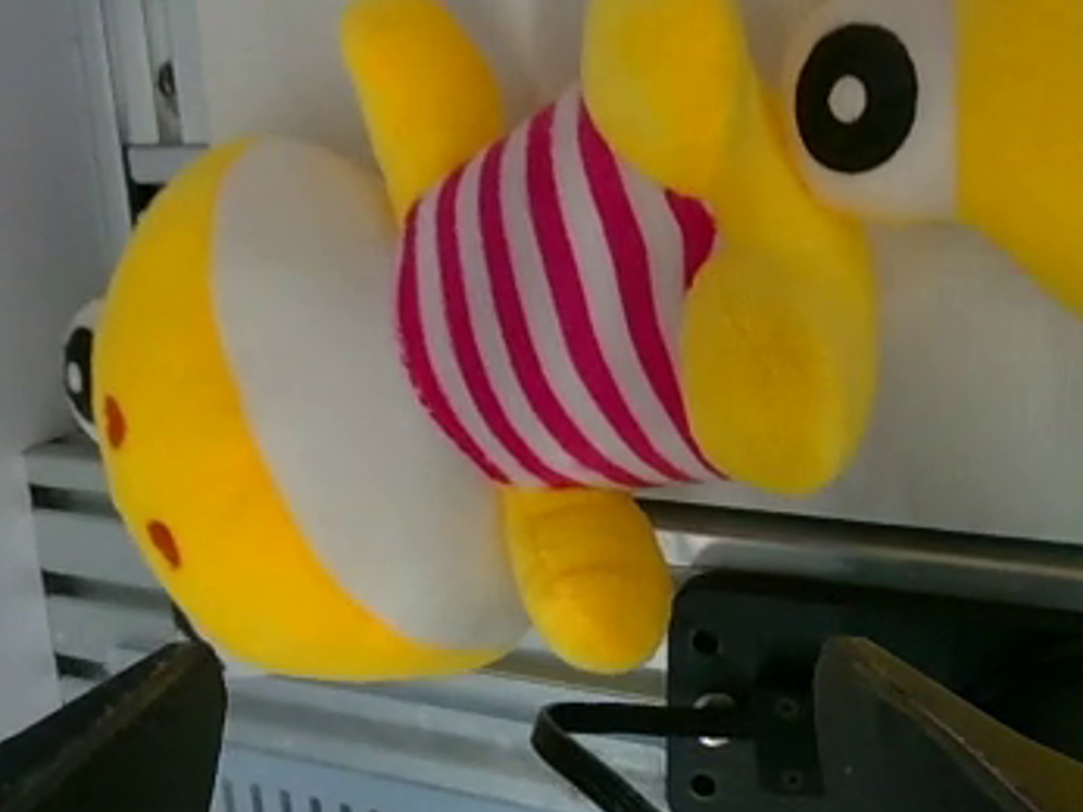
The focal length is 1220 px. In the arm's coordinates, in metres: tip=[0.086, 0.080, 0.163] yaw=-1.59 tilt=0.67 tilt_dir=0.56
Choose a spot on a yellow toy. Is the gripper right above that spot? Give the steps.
Yellow toy: at (382, 401)
Where the gripper would land: (709, 474)
Gap right in the image ~ -0.066 m
Gap up in the image ~ 0.009 m
Image right, in the arm's axes = (cos(yaw), sin(yaw)) = (cos(-1.59), sin(-1.59)) = (-0.019, -1.000)
Image up, in the arm's axes = (-sin(yaw), cos(yaw)) = (1.000, -0.019)
Move = gap right * image right + gap up * image up = -0.066 * (-0.019, -1.000) + 0.009 * (1.000, -0.019) = (0.010, 0.066) m
Target = tip + move = (0.086, 0.080) + (0.010, 0.066) = (0.096, 0.146) m
Length of the move = sqrt(0.010**2 + 0.066**2) = 0.067 m
Lined up (within 0.02 m)? 0.067 >= 0.02, so no
